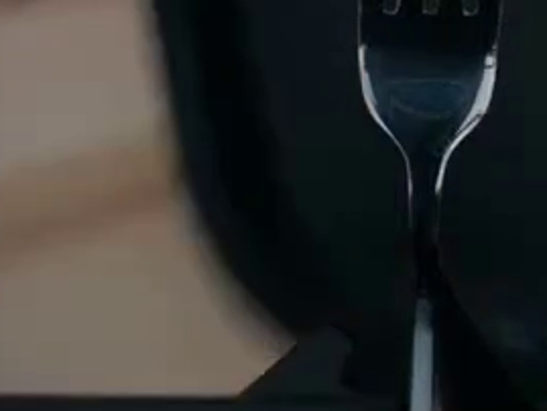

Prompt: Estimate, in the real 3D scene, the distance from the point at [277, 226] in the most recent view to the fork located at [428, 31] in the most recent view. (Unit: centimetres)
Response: 8.3 cm

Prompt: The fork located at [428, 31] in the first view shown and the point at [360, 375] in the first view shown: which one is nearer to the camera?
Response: the point at [360, 375] in the first view shown

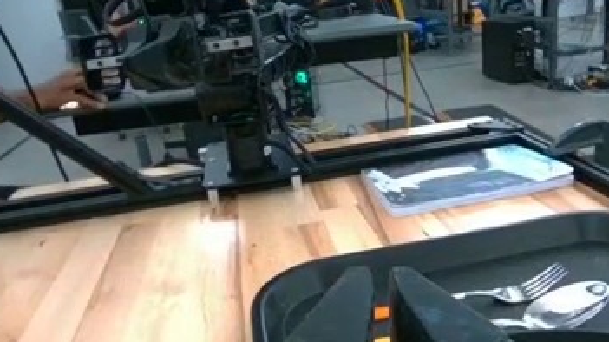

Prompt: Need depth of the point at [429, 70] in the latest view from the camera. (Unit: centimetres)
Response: 517.1 cm

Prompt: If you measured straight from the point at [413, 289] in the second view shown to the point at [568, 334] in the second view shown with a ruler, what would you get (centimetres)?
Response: 31.6 cm

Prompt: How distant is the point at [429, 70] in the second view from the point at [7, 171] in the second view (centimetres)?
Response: 351.4 cm

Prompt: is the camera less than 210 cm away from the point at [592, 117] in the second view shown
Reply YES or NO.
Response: NO

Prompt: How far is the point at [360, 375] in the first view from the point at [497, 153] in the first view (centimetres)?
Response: 11.9 cm

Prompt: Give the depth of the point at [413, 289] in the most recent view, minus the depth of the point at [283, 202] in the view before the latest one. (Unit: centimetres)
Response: -8.9 cm

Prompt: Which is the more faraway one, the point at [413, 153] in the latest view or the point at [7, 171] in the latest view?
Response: the point at [7, 171] in the latest view

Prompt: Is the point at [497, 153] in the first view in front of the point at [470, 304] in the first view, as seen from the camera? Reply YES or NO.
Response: NO

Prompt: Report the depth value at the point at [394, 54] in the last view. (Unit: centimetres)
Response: 118.9 cm

